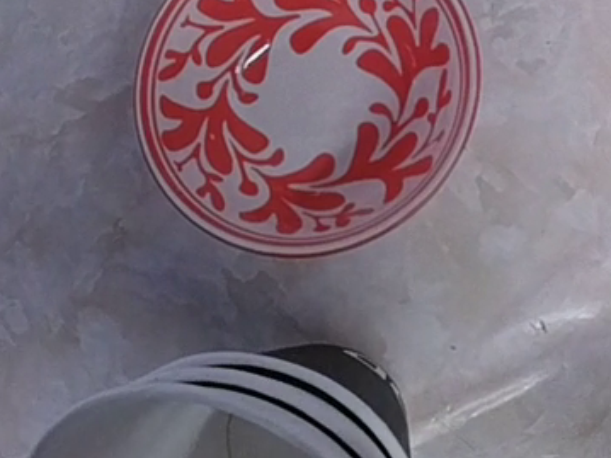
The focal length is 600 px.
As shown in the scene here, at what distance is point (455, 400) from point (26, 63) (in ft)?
0.85

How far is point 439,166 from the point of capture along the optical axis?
17.9cm

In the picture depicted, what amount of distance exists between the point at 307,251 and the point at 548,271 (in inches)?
4.03

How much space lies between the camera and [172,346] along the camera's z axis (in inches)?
10.05

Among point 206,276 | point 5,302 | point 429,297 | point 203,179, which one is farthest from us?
point 5,302

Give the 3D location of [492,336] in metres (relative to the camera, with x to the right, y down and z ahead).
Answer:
(0.073, 0.042, 0.226)

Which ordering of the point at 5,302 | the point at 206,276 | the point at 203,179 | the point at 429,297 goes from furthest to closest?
the point at 5,302
the point at 206,276
the point at 429,297
the point at 203,179

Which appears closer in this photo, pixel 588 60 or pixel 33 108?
pixel 588 60

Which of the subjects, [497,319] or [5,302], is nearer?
[497,319]

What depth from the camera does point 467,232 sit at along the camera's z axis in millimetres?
230

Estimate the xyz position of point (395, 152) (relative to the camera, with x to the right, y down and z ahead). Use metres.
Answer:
(0.032, -0.028, 0.215)

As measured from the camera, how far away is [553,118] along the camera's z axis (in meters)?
0.22

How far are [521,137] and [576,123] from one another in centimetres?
2.4

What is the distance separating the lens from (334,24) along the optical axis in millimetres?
224

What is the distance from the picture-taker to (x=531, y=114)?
0.23 metres

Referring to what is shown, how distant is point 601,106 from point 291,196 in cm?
13.0

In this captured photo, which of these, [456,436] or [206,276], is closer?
[456,436]

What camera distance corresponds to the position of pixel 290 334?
0.24m

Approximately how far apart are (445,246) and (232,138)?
93 millimetres

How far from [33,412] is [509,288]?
0.763 ft

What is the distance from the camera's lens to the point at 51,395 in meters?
0.27

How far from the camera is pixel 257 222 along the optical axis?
0.20 metres

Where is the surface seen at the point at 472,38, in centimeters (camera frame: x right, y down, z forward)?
(5.2, -6.0, 17.8)
